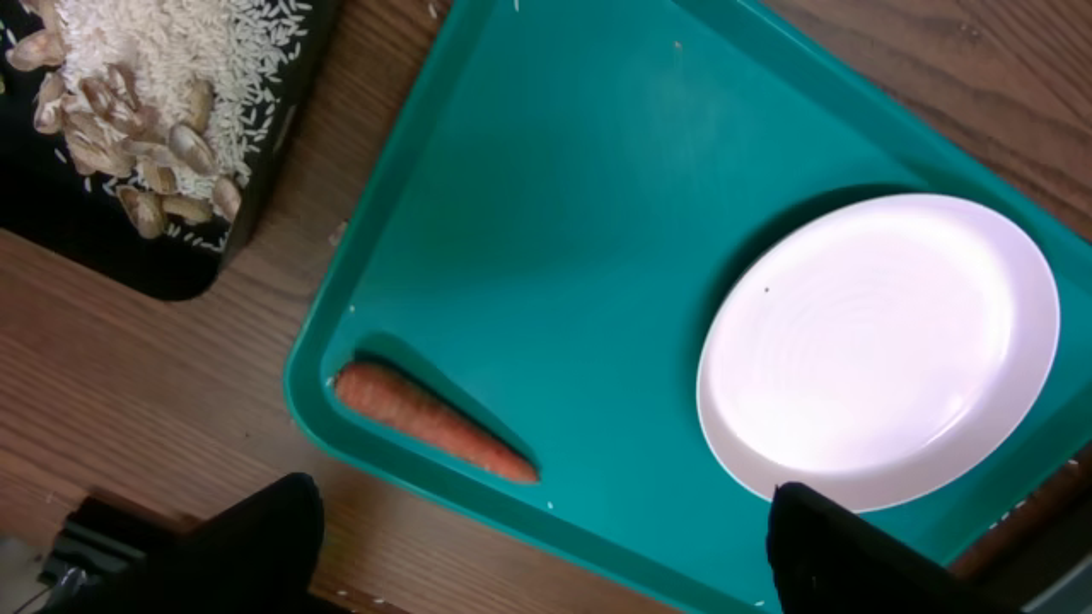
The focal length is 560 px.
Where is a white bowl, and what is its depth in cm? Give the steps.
Position in the image: (877, 355)
Endpoints: (706, 439), (1048, 268)
Apparent span = √((1048 − 706)² + (439 − 268)²) = 382 px
Real span ≈ 19.2 cm
Distance = focal length × real span ÷ apparent span = 560 × 19.2 ÷ 382 = 28.1 cm
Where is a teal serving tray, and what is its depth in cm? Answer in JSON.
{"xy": [632, 133], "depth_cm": 26.2}
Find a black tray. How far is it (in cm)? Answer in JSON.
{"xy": [74, 220], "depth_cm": 26.2}
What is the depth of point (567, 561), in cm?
36.7
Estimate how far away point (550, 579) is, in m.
0.372
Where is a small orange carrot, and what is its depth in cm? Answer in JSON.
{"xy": [381, 394], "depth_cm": 28.3}
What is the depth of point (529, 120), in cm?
25.9
